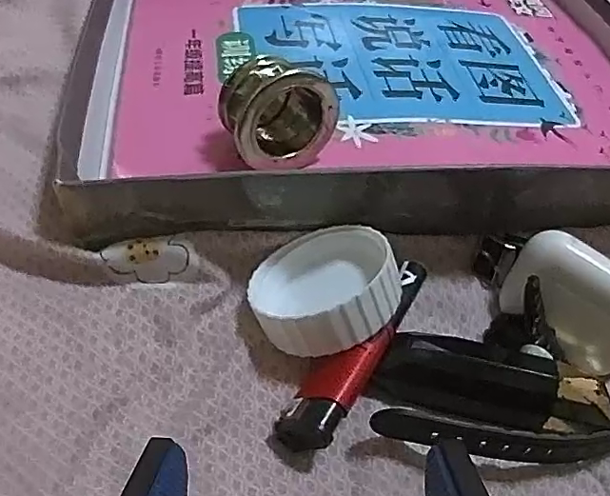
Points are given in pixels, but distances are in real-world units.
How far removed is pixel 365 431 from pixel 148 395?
0.07 m

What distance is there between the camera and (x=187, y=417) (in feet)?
0.58

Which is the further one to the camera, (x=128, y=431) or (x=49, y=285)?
(x=49, y=285)

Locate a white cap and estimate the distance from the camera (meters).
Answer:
(326, 290), 0.193 meters

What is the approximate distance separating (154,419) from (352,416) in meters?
0.06

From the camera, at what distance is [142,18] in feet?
1.01

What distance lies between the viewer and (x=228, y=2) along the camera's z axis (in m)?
0.33

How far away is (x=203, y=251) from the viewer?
207 millimetres

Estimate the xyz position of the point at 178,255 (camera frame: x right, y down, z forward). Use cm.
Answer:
(-4.4, 0.2, 20.3)

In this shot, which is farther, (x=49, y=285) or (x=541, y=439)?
(x=49, y=285)

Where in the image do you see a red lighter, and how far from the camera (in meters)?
(331, 391), 0.175 meters

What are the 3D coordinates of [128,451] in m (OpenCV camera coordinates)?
(-0.054, 0.061, 0.166)

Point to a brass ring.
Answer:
(284, 114)

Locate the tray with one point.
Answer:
(398,200)

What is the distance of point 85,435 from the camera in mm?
166

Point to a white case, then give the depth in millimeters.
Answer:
(583, 305), 201 millimeters

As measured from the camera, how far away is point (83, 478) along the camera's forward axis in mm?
158

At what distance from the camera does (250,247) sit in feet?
0.70

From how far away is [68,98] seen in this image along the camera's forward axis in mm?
216

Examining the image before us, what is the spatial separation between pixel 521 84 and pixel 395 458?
217 millimetres
